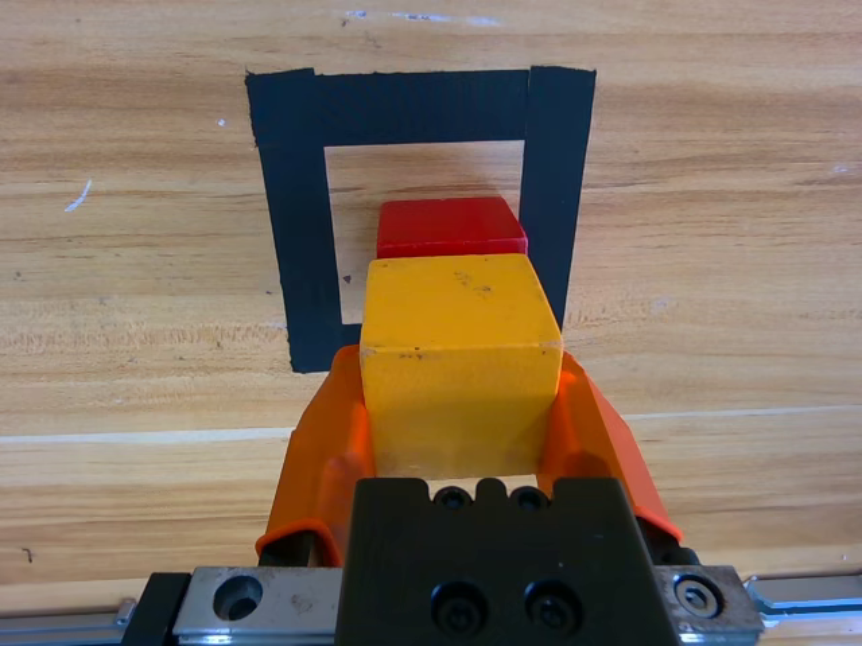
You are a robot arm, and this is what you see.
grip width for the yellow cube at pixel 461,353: 42 mm
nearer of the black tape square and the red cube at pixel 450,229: The red cube
